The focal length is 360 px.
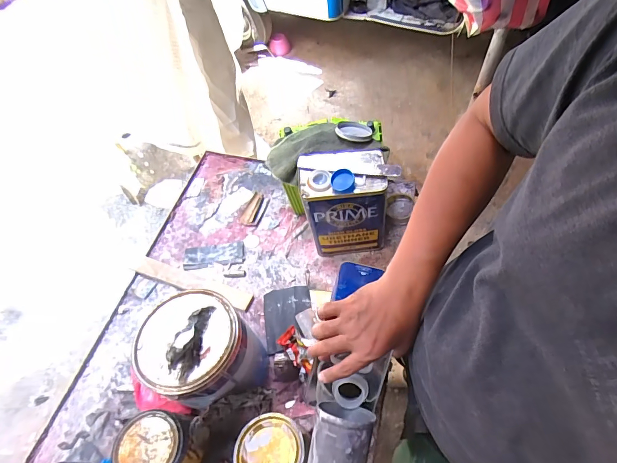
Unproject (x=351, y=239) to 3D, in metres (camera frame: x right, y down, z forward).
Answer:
(0.100, 0.018, 0.800)

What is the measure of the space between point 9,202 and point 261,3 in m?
1.752

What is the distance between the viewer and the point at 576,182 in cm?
22.3

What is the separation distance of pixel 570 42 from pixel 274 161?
60.0 centimetres

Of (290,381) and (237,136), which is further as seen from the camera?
(237,136)

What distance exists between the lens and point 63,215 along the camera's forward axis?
1.895 m

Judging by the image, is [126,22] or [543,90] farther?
[126,22]

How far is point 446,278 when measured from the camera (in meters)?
0.447

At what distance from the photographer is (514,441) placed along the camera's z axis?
0.285 metres

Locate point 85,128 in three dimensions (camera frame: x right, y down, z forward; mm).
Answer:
(-1006, -468, 1751)

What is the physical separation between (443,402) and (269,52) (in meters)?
2.639

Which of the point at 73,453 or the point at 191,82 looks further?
the point at 191,82

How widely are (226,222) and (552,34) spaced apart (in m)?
0.812

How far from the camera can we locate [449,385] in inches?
13.37

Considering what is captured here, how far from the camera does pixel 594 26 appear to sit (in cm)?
22.8

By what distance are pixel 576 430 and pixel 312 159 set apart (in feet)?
1.906

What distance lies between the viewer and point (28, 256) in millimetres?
1817

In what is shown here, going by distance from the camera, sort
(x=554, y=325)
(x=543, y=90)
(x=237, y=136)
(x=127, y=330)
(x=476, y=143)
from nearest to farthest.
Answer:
(x=554, y=325), (x=543, y=90), (x=476, y=143), (x=127, y=330), (x=237, y=136)

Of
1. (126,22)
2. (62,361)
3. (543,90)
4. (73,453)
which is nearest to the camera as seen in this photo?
(543,90)

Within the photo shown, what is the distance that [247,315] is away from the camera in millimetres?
815

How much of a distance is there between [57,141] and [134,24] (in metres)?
0.999

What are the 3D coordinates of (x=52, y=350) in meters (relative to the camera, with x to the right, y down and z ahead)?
(-1.068, 0.504, 1.630)

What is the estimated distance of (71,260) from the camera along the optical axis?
1.831 meters
